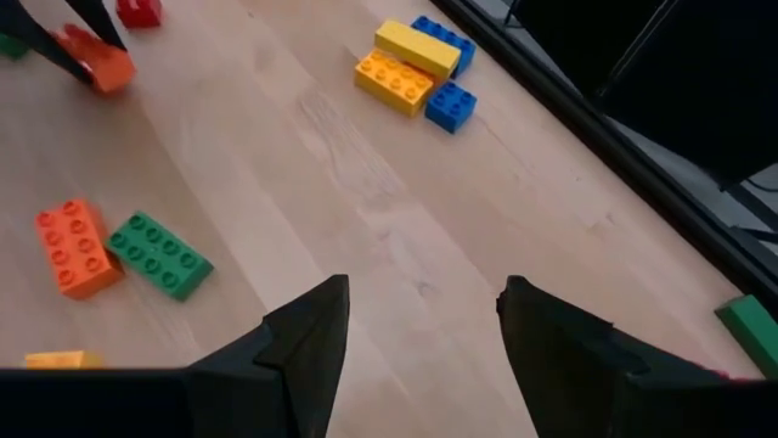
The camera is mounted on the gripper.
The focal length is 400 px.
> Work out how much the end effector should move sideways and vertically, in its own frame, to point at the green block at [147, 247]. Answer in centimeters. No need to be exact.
17 to the left / 5 down
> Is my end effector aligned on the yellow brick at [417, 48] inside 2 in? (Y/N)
N
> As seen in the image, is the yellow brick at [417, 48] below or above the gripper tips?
above
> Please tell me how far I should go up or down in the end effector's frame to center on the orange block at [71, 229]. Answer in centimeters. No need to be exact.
4 down
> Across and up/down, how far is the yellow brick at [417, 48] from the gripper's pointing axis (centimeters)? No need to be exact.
1 to the right / 8 up
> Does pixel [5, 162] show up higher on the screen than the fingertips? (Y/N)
Y
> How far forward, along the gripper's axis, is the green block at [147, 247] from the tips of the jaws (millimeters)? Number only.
147
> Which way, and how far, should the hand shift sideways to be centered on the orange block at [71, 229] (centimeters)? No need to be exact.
23 to the left
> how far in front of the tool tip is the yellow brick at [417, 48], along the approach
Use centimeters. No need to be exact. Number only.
27
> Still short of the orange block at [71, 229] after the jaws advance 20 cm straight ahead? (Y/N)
N
